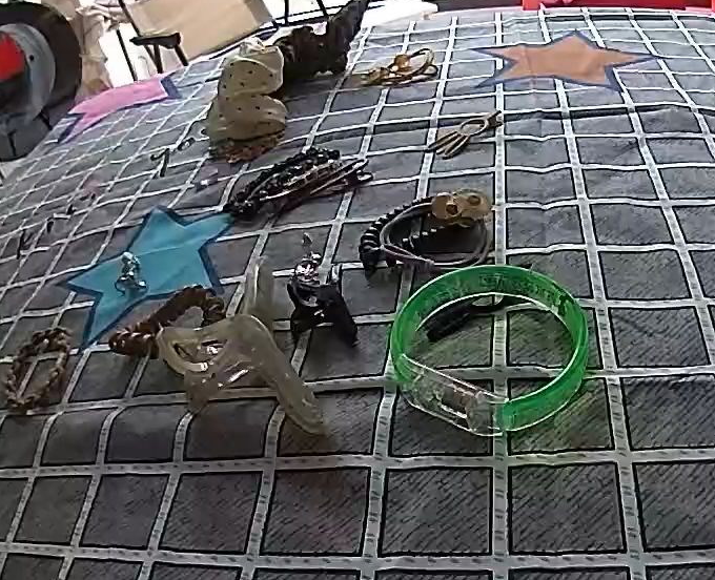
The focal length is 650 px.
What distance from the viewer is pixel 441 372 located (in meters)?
0.249

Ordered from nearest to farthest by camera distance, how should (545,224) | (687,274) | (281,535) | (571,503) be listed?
1. (571,503)
2. (281,535)
3. (687,274)
4. (545,224)

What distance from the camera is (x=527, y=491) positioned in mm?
200

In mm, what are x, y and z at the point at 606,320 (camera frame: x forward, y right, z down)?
(252, 101, 11)

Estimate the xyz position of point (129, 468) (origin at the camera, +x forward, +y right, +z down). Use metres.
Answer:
(0.256, -0.099, 0.069)

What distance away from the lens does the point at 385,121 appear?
0.445m

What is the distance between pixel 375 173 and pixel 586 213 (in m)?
0.132

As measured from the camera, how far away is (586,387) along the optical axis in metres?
0.227

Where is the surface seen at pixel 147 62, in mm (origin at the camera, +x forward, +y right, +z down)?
(2201, -790, -856)

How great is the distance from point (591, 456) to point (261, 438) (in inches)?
4.94

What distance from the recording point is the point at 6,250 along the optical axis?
1.557 feet

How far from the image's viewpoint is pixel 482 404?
219 millimetres

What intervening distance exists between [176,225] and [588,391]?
0.932 ft

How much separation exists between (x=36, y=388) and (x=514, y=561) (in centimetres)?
26.9

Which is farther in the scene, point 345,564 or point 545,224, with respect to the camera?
point 545,224

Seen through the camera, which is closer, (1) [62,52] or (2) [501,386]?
(2) [501,386]

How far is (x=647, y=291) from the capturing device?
261 mm

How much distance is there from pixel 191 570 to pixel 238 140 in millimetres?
346

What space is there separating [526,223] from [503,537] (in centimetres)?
17.2

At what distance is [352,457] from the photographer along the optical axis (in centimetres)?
23.0

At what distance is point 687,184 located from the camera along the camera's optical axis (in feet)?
1.040

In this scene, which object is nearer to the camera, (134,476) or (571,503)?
(571,503)

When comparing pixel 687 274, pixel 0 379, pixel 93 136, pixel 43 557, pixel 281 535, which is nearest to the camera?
pixel 281 535
